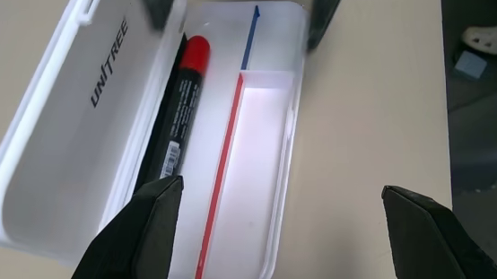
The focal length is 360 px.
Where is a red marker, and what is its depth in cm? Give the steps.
Location: (181, 98)
Endpoints: (169, 103), (194, 110)
Span in pixels = √((194 − 169)² + (110 − 103)²) = 26 px
Actual span ≈ 1.6 cm
Depth = focal length × actual span ÷ span in pixels = 360 × 1.6 ÷ 26 = 22.2 cm
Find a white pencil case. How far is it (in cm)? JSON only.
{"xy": [268, 258], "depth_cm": 18.7}
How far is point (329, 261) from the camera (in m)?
0.184
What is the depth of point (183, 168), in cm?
21.6
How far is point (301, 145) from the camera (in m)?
0.215
